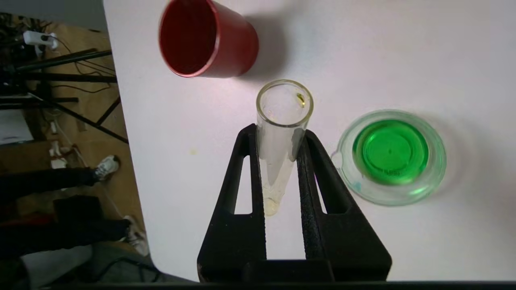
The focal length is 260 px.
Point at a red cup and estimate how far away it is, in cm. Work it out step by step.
Position in the image: (208, 37)
Opposite edges: (159, 38), (257, 38)
Span in the image = 257 - 159 = 98 px
Physical span ≈ 11.1 cm
Depth = focal length * physical span / span in the image = 260 * 11.1 / 98 = 29.4 cm
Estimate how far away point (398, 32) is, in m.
0.250
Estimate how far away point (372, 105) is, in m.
0.271
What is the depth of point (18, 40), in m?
2.122
